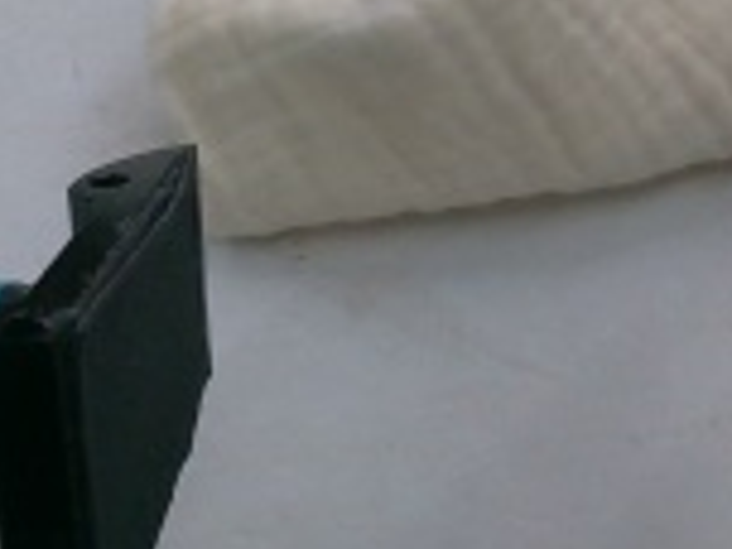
The range from the camera to the surface at (x=570, y=349) is 181mm.
The camera's distance to the surface at (x=276, y=541) comes out to 161mm.
Seen from the camera, the surface at (x=214, y=161) lies at a depth of 188mm.
From the camera's viewpoint, the farther of the surface at (x=185, y=233) and the surface at (x=93, y=541) is the surface at (x=185, y=233).
